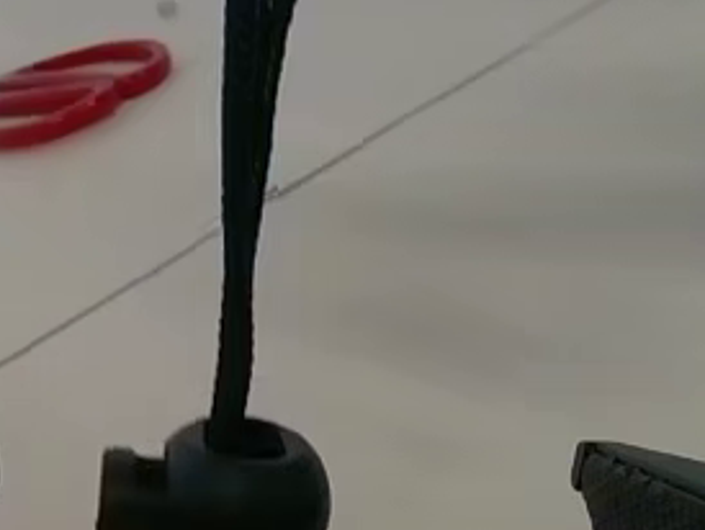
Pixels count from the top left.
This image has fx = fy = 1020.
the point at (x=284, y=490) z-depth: 97mm
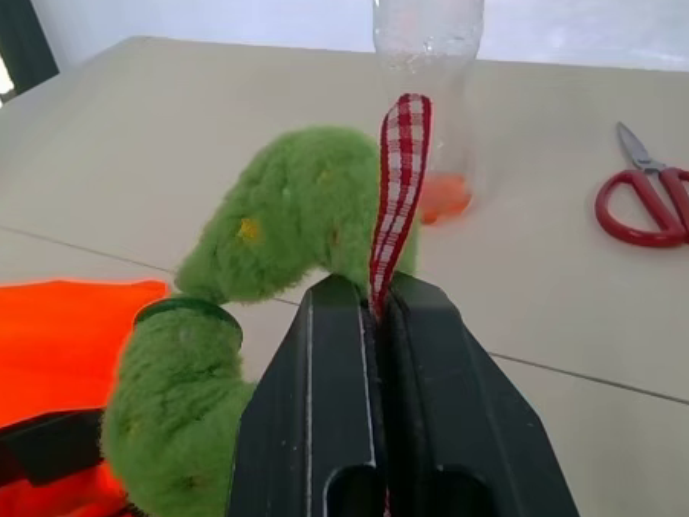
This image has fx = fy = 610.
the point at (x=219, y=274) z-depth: 119mm
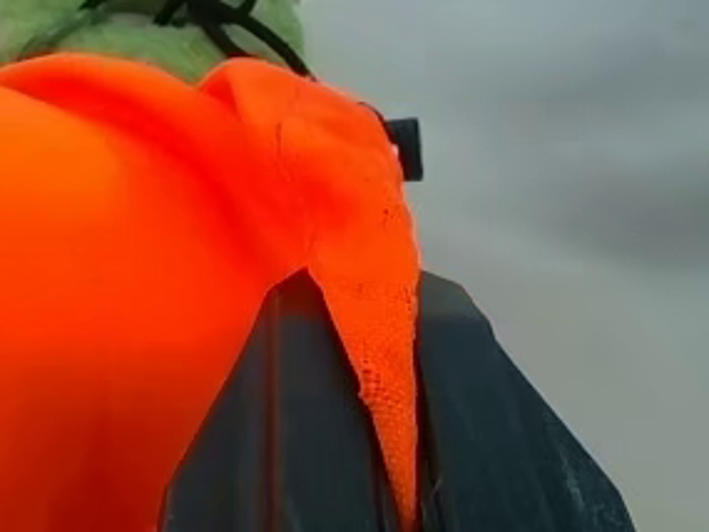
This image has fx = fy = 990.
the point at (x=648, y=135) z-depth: 190mm
